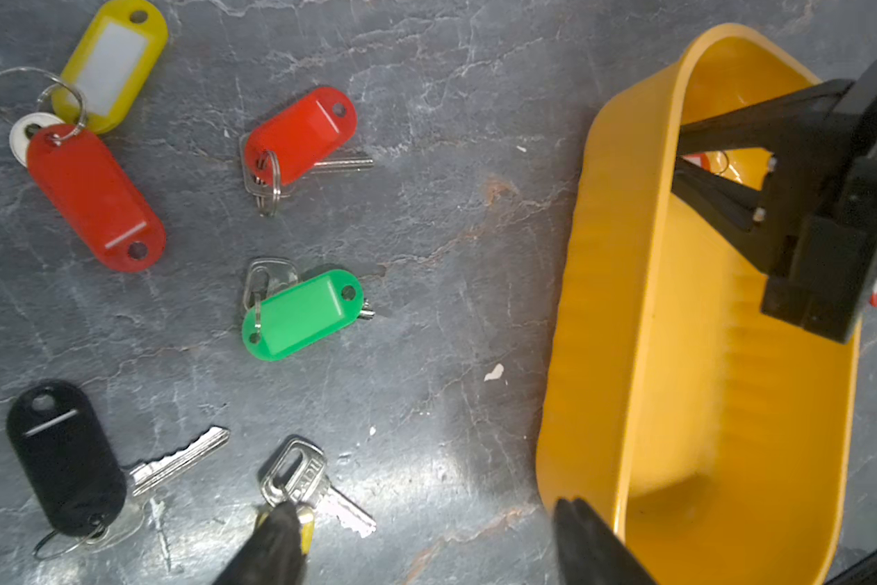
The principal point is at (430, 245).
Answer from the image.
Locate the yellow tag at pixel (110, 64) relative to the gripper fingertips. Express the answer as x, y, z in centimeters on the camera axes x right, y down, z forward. (-10.5, -10.9, 5.9)
